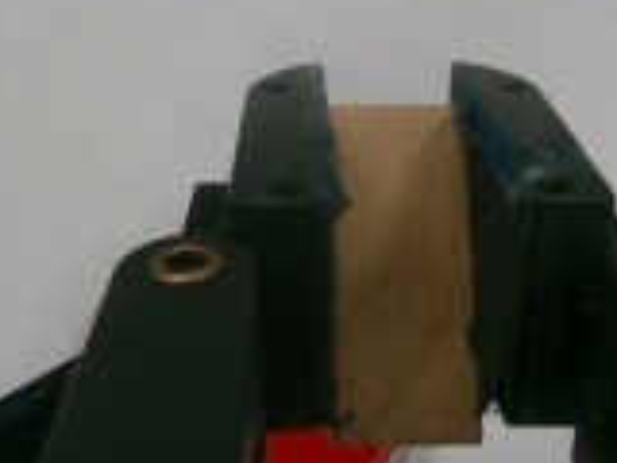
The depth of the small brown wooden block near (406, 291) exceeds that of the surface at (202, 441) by 3.6 cm.
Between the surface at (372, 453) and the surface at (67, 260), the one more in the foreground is the surface at (372, 453).
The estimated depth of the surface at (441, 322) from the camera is 9.3 cm.
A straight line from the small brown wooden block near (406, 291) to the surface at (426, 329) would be 0.5 cm long.
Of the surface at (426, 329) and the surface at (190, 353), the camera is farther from the surface at (426, 329).
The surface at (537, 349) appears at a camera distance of 8.5 cm.
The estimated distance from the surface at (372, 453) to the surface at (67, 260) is 9.5 cm.
